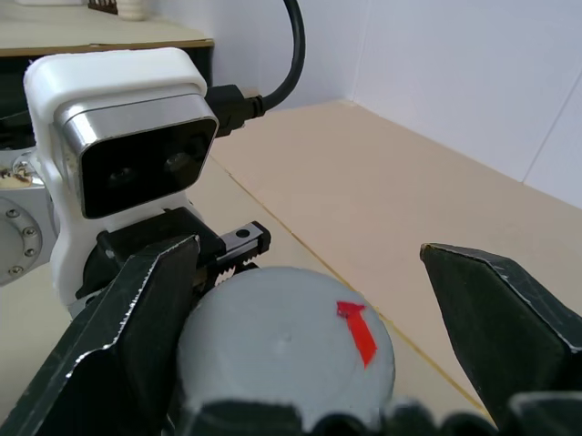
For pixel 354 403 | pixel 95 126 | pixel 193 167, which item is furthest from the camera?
pixel 193 167

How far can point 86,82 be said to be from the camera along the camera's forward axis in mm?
93

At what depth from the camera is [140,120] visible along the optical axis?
9.7 cm

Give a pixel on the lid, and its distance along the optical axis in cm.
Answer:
(286, 350), 7.6 cm

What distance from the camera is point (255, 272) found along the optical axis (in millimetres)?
97

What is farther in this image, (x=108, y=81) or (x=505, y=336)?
(x=108, y=81)

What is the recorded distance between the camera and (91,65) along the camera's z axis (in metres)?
0.10

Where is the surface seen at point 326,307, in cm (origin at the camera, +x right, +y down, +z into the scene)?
(0.8, 2.1, 8.6)

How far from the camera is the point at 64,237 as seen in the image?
134 millimetres

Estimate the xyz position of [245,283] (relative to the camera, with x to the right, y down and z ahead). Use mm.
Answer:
(-12, 17, 92)

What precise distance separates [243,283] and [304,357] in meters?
0.03

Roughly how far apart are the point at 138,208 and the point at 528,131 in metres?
0.63

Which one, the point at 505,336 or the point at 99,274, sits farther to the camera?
the point at 99,274

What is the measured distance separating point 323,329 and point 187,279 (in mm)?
33

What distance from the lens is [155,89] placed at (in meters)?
0.10

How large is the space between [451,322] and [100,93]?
0.351 ft

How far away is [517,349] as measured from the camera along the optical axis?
6.6cm

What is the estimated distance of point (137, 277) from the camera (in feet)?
0.22
